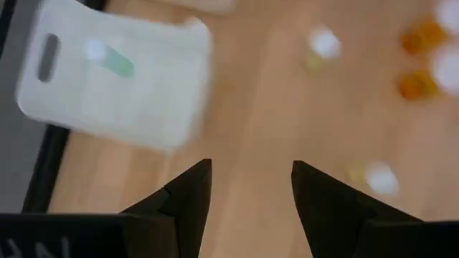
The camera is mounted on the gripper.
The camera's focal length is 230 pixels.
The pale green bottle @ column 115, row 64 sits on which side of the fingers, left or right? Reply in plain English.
Relative to the end effector, the pale green bottle @ column 115, row 64 falls on the left.
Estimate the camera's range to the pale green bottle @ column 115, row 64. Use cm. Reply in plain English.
From the viewpoint of this photo, the pale green bottle @ column 115, row 64 is 28.3 centimeters away.
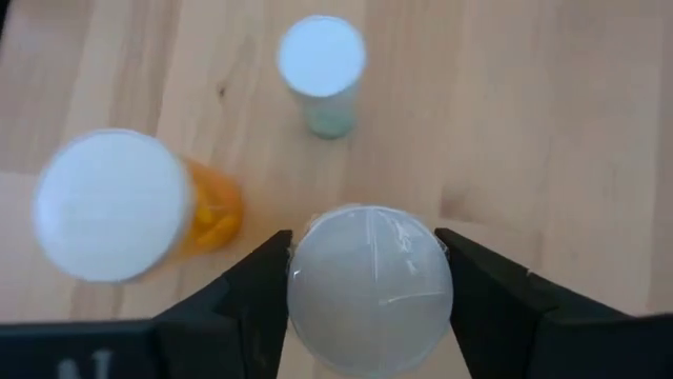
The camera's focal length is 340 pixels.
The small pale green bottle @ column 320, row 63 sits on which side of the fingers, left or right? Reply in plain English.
Relative to the end effector, the small pale green bottle @ column 320, row 63 falls on the left.
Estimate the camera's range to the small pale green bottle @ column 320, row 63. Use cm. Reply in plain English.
From the viewpoint of this photo, the small pale green bottle @ column 320, row 63 is 9.5 centimeters away.
